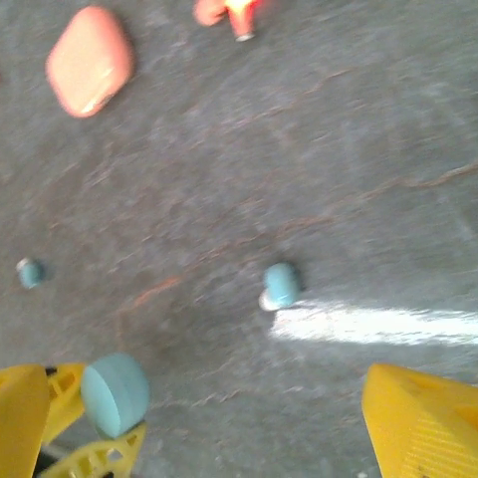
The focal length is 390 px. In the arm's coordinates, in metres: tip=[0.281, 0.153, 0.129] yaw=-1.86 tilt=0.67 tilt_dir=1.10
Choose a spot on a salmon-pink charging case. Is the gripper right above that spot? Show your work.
Salmon-pink charging case: at (91, 60)
Where the gripper would land: (356, 248)
Offset right in the picture ≈ -0.148 m
Offset up in the picture ≈ 0.085 m
Picture right, in the arm's axes = (cos(yaw), sin(yaw)) = (cos(-1.86), sin(-1.86)) = (-0.285, -0.958)
Picture up, in the arm's axes = (-sin(yaw), cos(yaw)) = (0.958, -0.285)
Move = offset right · picture right + offset up · picture up = -0.148 · (-0.285, -0.958) + 0.085 · (0.958, -0.285) = (0.124, 0.118) m
New position = tip + move = (0.281, 0.153) + (0.124, 0.118) = (0.405, 0.271) m
Distance to move = √(0.124² + 0.118²) = 0.171 m
Lined up (within 0.02 m)? 0.171 ≥ 0.02, so no
